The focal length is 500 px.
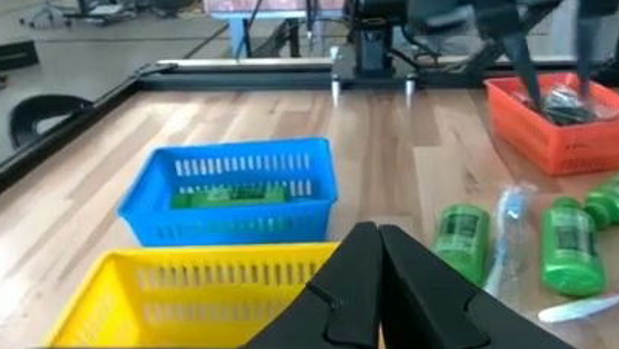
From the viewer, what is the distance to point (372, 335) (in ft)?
0.201

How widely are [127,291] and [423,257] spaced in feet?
0.902

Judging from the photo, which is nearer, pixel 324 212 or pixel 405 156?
pixel 324 212

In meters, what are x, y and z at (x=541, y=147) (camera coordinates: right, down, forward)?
(0.237, -0.028, 0.499)

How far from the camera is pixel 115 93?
77.2 cm

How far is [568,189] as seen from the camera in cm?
46.9

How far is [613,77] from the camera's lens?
727 mm

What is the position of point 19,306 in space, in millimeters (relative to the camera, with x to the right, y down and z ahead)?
(-209, 95, 370)

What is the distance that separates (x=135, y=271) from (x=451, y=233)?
0.219 meters

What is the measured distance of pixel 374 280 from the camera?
0.252 ft

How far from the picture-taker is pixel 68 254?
42.6 centimetres

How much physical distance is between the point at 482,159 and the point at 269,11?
151.8 centimetres

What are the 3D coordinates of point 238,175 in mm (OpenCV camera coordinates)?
(-64, 1, 464)

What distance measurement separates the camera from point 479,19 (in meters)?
0.361

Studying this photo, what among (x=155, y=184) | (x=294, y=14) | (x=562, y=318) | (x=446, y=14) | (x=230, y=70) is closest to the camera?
(x=562, y=318)

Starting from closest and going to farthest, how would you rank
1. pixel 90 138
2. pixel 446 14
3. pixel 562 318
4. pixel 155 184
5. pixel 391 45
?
pixel 562 318 → pixel 446 14 → pixel 155 184 → pixel 90 138 → pixel 391 45

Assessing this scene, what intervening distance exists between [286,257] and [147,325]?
102 mm

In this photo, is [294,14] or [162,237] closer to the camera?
[162,237]

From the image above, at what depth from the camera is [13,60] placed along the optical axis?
3.983 meters

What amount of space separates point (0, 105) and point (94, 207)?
369.4cm

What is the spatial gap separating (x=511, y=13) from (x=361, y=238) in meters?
0.323

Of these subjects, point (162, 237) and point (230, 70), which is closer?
point (162, 237)

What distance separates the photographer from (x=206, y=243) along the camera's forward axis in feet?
1.224
